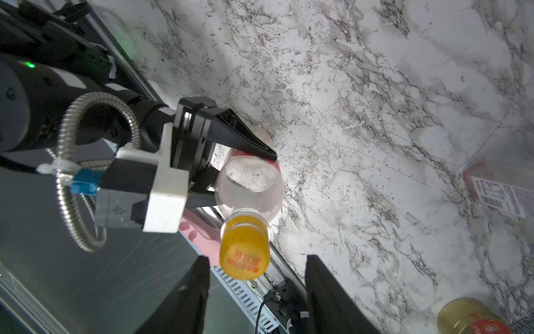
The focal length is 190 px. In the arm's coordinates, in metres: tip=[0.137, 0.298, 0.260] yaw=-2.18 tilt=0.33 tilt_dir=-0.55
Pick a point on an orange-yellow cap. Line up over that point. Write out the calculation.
Orange-yellow cap: at (245, 254)
Spot straight below the gripper: (261, 263)
Offset right in the picture ≈ -0.008 m
Offset up in the picture ≈ 0.005 m
Picture right, in the arm's axes = (cos(yaw), sin(yaw)) = (cos(-2.18), sin(-2.18)) = (-0.572, -0.820)
Picture up, in the arm's axes = (-sin(yaw), cos(yaw)) = (0.820, -0.572)
Move = offset right × picture right + offset up × picture up = -0.008 × (-0.572, -0.820) + 0.005 × (0.820, -0.572) = (0.009, 0.004) m
New position = tip + move = (0.137, 0.298) + (0.009, 0.004) = (0.146, 0.302) m
Length of the move = √(0.009² + 0.004²) = 0.010 m
Lined up before the move (within 0.02 m)? 0.010 < 0.02, so yes
